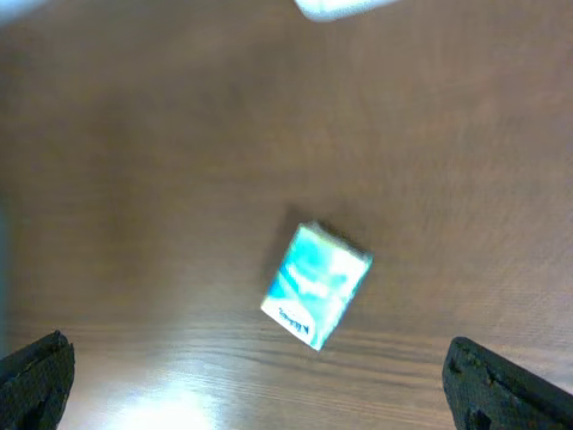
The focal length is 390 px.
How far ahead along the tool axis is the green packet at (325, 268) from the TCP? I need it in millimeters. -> 152
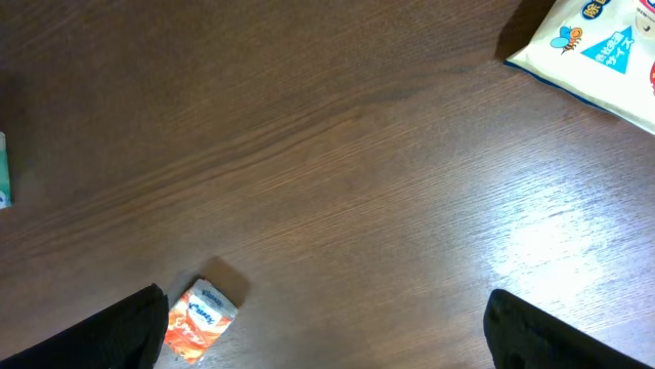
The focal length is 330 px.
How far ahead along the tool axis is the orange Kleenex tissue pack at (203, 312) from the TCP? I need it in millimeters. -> 177
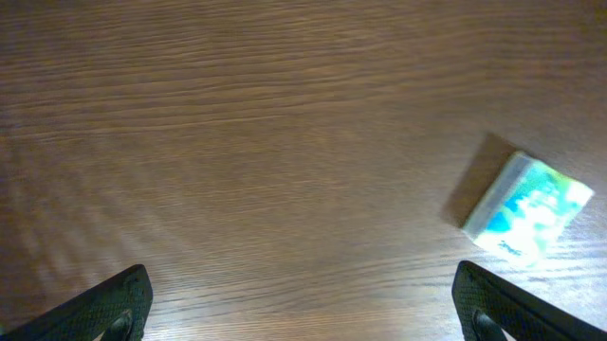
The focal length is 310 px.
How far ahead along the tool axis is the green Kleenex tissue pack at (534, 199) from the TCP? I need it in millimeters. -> 115
